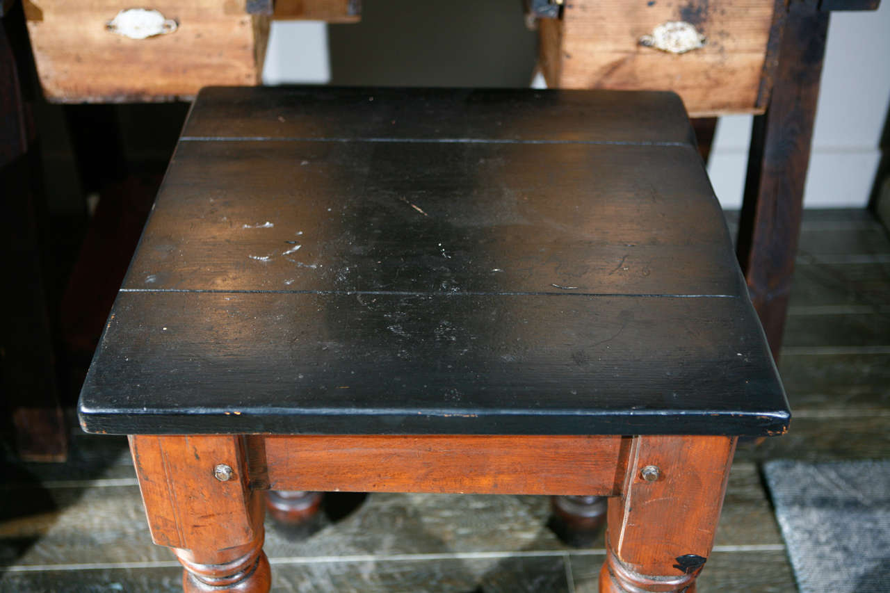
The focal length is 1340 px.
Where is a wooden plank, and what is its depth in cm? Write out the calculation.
Pixel: (432, 366)
Edge pixels: (96, 366), (769, 366)
Size in the image = 769 - 96 = 673 px
Actual size ≈ 39.0 cm
Distance from the camera = focal length * actual size / size in the image = 1340 * 39.0 / 673 = 77.7 cm
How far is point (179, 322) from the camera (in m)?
0.80
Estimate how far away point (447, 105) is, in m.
1.04
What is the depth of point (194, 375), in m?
0.77
